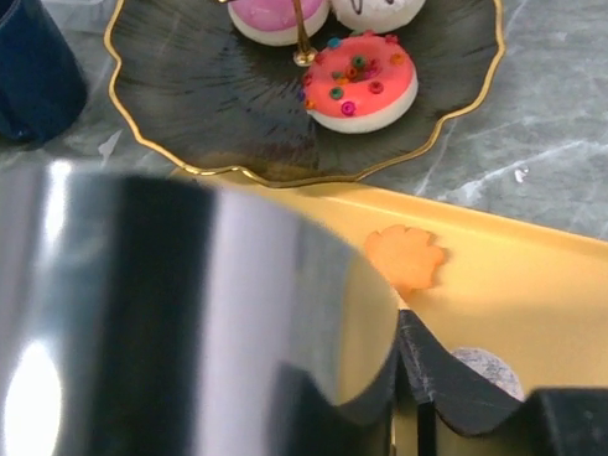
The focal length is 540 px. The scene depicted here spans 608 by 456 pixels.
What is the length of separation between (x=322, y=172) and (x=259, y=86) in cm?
7.8

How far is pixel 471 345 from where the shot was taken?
0.27 meters

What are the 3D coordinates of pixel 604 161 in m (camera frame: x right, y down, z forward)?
(0.184, -0.041, 0.312)

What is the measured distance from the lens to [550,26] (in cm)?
36.8

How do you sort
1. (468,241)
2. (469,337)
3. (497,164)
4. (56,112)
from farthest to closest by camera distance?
1. (56,112)
2. (497,164)
3. (468,241)
4. (469,337)

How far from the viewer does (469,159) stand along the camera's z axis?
1.070 ft

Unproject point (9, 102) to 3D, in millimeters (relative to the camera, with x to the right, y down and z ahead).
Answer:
(-171, -73, 336)

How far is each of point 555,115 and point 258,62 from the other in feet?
0.64

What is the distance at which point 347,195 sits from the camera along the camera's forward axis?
31.9 centimetres

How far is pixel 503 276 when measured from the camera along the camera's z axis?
285 millimetres

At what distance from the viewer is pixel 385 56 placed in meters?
0.32

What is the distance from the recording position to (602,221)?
11.60 inches

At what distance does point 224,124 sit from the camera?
1.103 feet

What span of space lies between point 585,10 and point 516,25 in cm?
5.2

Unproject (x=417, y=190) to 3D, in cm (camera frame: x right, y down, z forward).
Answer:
(6.9, -2.3, 32.1)

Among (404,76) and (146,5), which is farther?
(146,5)

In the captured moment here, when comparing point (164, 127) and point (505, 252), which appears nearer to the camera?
point (505, 252)

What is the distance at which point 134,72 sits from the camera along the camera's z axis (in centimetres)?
34.7

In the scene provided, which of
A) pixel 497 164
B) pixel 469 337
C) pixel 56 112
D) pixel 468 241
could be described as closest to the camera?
pixel 469 337

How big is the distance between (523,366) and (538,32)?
238 millimetres

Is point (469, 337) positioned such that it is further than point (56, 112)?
No

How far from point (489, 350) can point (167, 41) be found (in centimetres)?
27.5

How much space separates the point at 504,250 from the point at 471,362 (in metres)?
0.08
